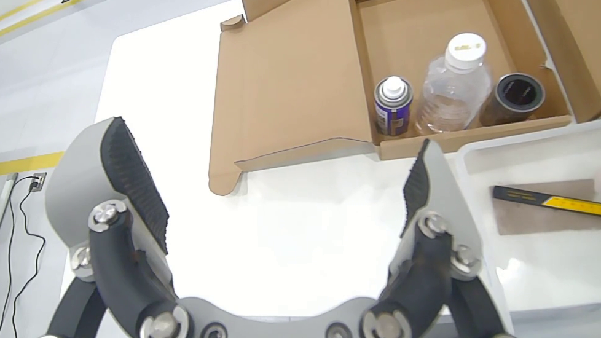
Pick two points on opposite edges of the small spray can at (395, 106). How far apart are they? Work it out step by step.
Real span ≈ 4.1 cm
Endpoints: (375, 106), (410, 106)
Span in pixels = 410 − 375 = 35 px
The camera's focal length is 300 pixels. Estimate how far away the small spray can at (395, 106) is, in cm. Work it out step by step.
Distance = focal length × real span / span in pixels = 300 × 4.1 / 35 = 35.1 cm
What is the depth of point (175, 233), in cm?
47.4
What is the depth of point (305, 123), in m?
0.43
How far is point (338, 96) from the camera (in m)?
0.41
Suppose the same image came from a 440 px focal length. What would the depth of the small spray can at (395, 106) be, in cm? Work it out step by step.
Distance = focal length × real span / span in pixels = 440 × 4.1 / 35 = 51.5 cm
